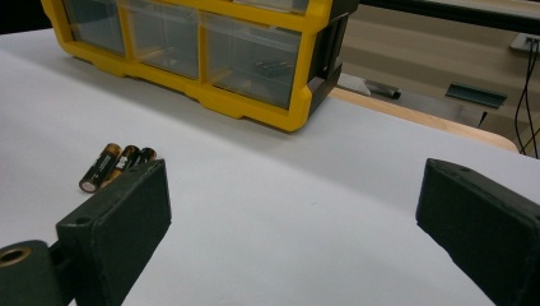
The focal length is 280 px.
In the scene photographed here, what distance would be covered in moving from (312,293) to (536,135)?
1435 mm

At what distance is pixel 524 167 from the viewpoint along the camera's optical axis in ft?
1.004

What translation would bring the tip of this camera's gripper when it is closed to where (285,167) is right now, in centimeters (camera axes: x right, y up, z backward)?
(0.7, -0.5, -14.7)

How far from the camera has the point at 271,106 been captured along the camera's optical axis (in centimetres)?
30.4

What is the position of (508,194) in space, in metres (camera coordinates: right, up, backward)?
(0.066, -0.011, -0.075)

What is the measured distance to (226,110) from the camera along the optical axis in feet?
1.054

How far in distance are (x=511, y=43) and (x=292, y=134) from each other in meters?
1.206

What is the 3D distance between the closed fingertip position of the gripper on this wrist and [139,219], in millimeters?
60

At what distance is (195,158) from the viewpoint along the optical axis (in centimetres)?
25.6

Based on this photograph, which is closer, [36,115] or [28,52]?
[36,115]

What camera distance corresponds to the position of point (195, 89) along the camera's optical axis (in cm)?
33.0

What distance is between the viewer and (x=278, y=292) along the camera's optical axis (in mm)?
164

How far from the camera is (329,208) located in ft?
0.734

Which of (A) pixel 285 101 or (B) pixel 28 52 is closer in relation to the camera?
(A) pixel 285 101

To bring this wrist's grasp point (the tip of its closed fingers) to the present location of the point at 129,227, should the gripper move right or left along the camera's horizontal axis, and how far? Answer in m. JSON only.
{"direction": "left", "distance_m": 0.043}

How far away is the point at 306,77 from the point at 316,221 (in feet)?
0.455

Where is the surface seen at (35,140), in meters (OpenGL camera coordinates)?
(-0.215, 0.012, -0.253)

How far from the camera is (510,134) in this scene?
1181 millimetres

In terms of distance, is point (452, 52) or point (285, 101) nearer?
point (285, 101)

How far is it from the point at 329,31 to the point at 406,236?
8.53 inches

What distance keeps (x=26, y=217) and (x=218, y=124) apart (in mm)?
181

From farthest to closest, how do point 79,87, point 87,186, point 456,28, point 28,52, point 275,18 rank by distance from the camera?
point 456,28 > point 28,52 > point 79,87 > point 275,18 > point 87,186

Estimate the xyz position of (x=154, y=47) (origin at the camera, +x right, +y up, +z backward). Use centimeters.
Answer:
(-14.4, 13.3, -34.7)

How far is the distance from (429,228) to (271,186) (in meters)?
0.151

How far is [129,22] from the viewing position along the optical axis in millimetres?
341

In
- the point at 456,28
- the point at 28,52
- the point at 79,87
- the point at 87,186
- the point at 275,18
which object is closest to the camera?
the point at 87,186

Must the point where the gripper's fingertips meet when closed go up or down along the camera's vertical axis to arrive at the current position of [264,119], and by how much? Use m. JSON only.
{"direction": "up", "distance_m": 0.046}
